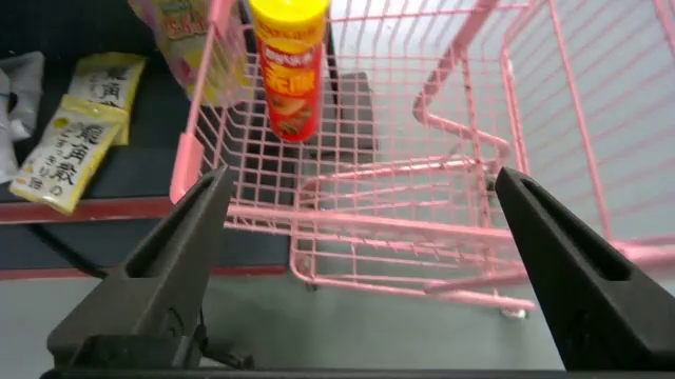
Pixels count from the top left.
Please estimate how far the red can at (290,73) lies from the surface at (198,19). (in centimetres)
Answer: about 25.8 centimetres
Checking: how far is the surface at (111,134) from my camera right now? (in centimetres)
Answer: about 58.8 centimetres
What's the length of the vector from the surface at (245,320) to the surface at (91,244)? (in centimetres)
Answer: about 48.3 centimetres
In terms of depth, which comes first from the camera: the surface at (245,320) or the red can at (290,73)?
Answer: the red can at (290,73)
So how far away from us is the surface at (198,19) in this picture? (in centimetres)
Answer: about 50.3 centimetres
